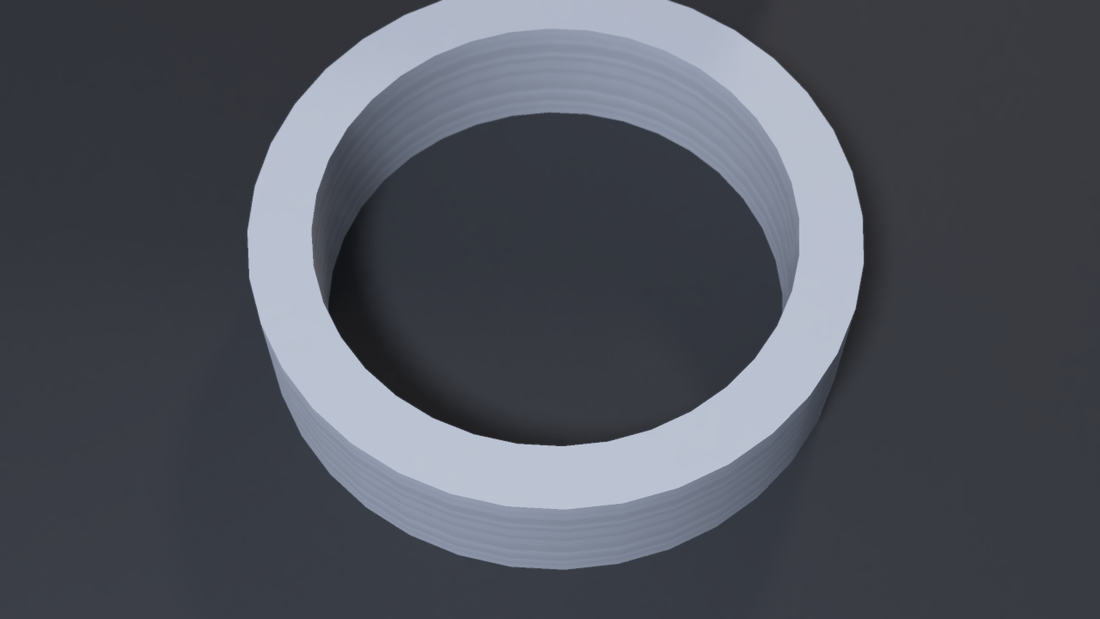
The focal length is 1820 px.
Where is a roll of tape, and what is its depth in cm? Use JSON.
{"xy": [566, 72], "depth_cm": 31.2}
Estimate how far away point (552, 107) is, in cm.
32.1
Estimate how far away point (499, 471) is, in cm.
26.3
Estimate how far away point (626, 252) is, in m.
0.309
